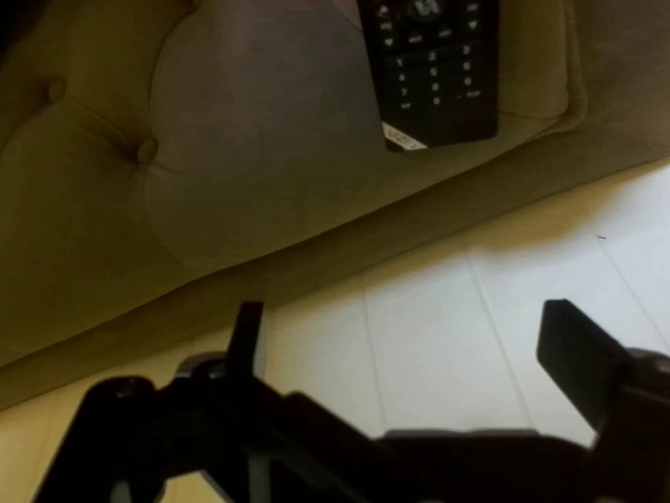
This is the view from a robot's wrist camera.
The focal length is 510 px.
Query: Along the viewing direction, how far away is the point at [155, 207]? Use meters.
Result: 0.317
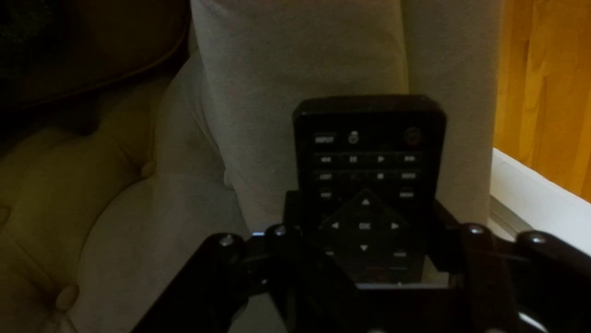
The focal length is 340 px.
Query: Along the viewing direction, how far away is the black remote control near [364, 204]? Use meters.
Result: 0.138
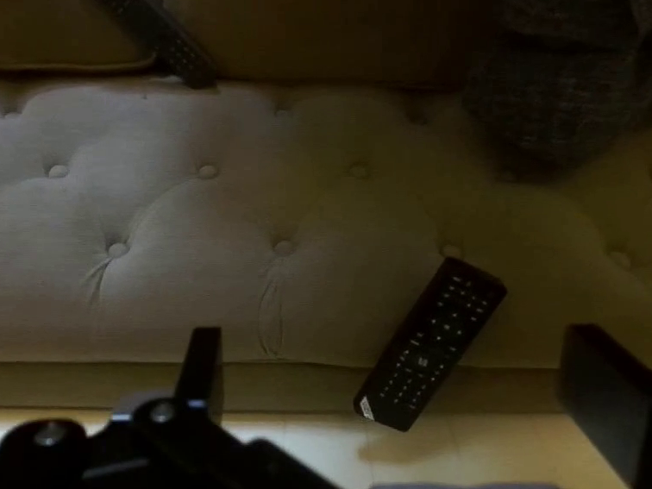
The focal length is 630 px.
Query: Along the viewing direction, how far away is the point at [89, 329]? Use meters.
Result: 0.537
